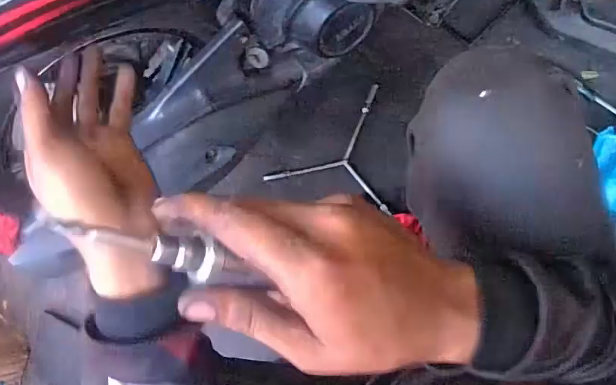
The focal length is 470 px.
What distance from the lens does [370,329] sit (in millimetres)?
194

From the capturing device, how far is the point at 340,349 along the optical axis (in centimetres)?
19.5

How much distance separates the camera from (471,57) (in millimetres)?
282

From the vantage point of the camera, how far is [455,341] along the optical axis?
217mm

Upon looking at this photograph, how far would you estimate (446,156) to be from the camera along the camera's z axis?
0.285 metres

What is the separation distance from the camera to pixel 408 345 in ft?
0.682

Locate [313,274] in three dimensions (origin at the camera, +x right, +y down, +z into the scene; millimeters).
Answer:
(2, 32, 181)

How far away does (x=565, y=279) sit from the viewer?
0.237 m

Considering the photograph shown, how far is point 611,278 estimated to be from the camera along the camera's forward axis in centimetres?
25.1

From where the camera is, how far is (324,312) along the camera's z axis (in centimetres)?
18.8
